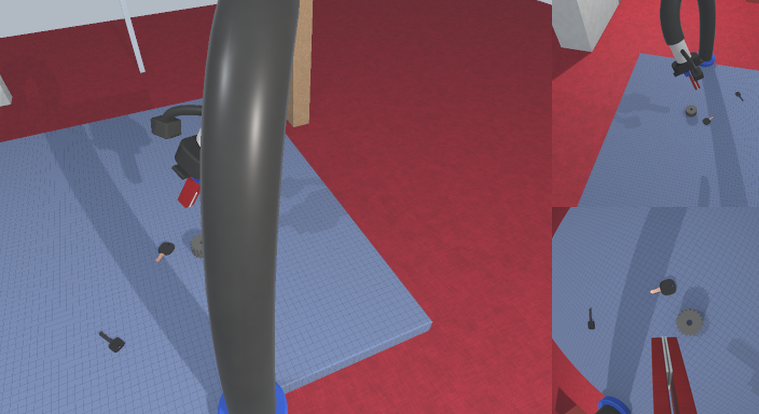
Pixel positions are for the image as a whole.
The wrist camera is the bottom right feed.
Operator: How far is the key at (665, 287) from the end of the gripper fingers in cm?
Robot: 14.7 cm
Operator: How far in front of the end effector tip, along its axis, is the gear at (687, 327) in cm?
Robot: 9.3 cm
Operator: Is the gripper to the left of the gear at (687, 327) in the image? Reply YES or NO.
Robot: YES
